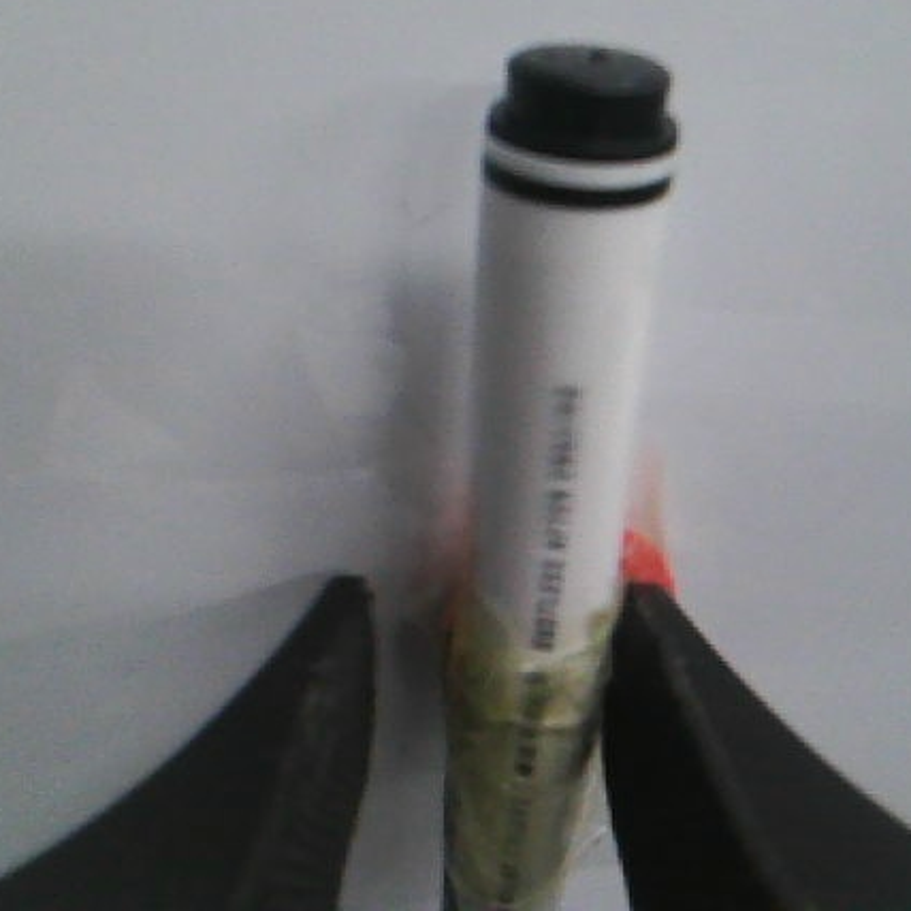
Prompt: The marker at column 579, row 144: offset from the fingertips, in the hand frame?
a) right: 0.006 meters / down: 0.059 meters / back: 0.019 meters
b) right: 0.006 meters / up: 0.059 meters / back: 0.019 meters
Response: b) right: 0.006 meters / up: 0.059 meters / back: 0.019 meters

